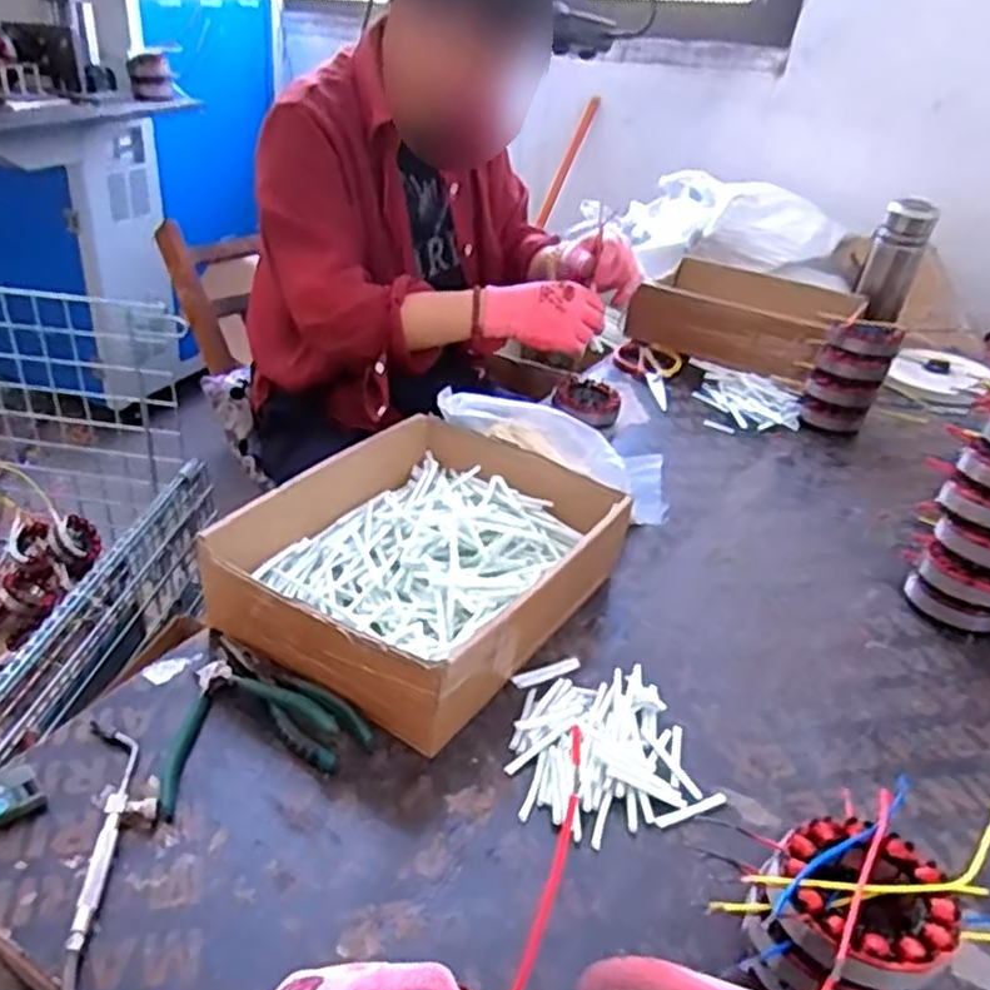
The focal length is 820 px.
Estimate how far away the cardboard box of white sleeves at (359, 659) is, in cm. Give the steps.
Edges: (253, 499), (528, 663)
True span: about 28.3 cm
Span in the image = sqrt((528 - 253)^2 + (663 - 499)^2) = 320 px
Distance = focal length * true span / span in the image = 820 * 28.3 / 320 = 72.5 cm
